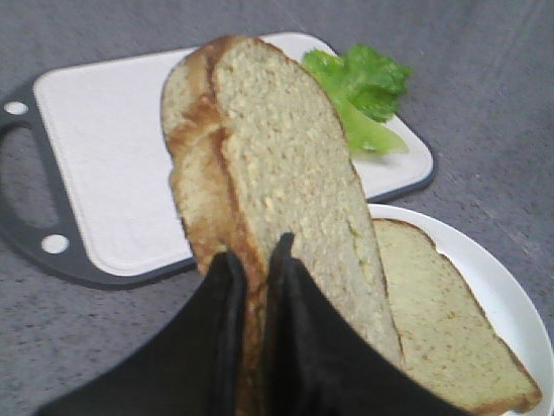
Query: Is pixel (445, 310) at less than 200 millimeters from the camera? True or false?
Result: false
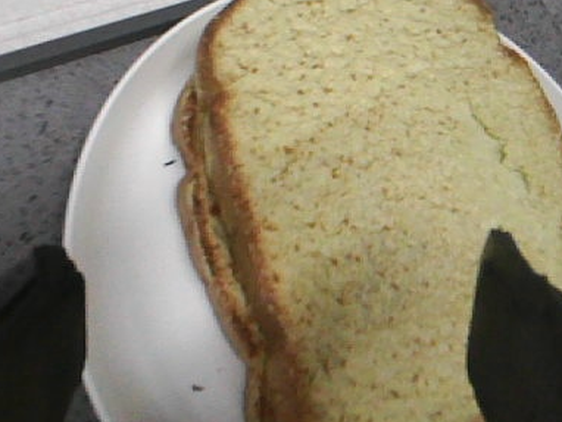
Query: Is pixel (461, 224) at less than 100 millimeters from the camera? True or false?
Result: false
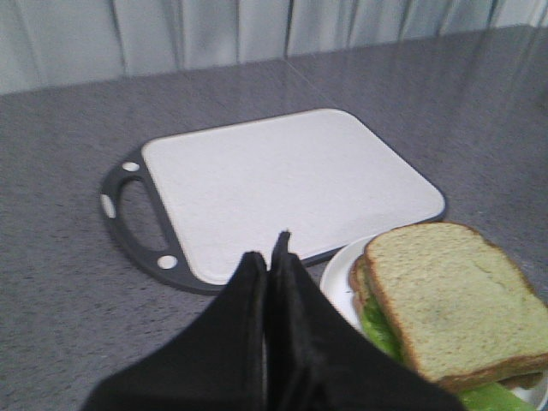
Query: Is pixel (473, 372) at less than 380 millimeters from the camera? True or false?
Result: true
